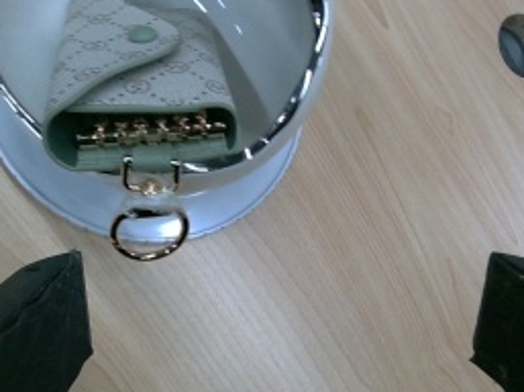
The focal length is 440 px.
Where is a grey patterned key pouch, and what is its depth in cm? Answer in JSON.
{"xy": [141, 101], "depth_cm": 13.9}
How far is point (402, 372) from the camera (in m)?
0.276
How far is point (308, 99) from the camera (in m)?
0.154
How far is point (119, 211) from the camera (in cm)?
21.8
